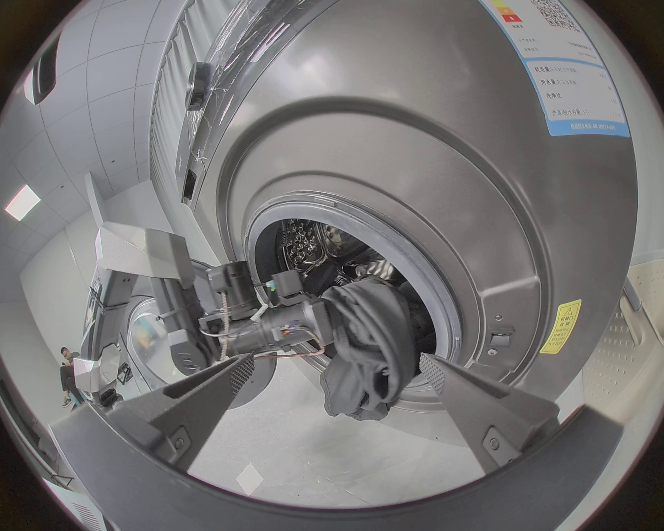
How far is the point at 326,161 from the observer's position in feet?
0.391

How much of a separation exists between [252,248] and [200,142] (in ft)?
0.531

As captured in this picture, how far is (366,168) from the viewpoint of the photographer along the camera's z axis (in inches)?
4.20

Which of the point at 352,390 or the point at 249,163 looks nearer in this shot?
the point at 249,163

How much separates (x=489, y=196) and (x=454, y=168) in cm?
2.4

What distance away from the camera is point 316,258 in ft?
1.958

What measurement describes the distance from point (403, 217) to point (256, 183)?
0.154 m

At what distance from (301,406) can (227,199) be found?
0.730 meters

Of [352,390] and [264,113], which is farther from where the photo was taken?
[352,390]

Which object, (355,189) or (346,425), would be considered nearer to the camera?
(355,189)

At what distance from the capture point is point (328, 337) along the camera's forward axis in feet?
0.631

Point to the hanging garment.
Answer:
[374, 333]

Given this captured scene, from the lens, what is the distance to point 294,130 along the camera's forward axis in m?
0.113

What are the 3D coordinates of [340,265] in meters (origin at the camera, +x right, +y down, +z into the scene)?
(0.026, 0.000, 0.594)

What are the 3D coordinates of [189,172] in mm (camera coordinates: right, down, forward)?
(-235, -154, 227)

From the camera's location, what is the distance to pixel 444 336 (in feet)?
0.438

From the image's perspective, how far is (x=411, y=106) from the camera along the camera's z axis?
6.8 cm

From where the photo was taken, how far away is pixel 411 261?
0.120m
